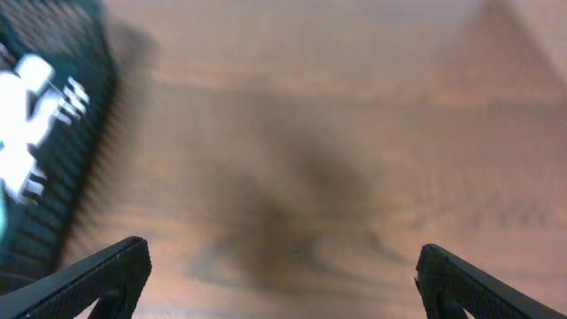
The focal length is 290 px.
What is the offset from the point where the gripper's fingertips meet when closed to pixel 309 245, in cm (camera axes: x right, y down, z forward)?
(2.8, 5.1, 18.7)

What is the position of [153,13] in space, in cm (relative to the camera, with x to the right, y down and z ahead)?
(-18.4, -20.9, 41.2)

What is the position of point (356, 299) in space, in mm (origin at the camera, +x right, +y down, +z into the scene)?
(70, 130, 263)

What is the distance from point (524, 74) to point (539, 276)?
34.0 centimetres

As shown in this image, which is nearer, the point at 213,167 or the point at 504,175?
the point at 213,167

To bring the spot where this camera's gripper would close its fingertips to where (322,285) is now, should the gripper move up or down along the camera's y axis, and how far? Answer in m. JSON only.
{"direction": "down", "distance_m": 0.083}

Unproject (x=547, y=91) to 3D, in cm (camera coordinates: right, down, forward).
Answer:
(42.8, -10.7, 45.8)

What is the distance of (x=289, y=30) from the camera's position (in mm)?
437

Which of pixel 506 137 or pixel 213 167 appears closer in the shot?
pixel 213 167

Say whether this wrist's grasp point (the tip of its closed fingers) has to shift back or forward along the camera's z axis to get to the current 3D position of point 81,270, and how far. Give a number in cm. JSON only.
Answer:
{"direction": "back", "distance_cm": 2.4}

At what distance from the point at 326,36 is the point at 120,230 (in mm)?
380

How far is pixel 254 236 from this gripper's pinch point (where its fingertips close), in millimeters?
190

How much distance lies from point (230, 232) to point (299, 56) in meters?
0.267

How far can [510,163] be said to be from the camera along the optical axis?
371mm

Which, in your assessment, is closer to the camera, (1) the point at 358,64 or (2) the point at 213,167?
(2) the point at 213,167

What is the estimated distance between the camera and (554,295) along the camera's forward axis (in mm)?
292

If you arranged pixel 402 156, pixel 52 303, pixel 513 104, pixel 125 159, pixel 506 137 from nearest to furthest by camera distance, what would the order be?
pixel 52 303, pixel 125 159, pixel 402 156, pixel 506 137, pixel 513 104

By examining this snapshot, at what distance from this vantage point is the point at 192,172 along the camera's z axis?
30.2cm

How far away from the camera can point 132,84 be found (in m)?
0.345

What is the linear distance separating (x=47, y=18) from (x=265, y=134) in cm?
25.8

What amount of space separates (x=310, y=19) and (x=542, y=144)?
0.383m

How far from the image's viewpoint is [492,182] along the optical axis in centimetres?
35.2

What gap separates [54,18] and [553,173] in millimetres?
622

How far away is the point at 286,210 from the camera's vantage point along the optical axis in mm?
296

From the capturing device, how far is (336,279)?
0.269m

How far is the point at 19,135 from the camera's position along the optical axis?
271 millimetres

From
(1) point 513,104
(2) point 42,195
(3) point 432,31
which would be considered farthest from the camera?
(3) point 432,31
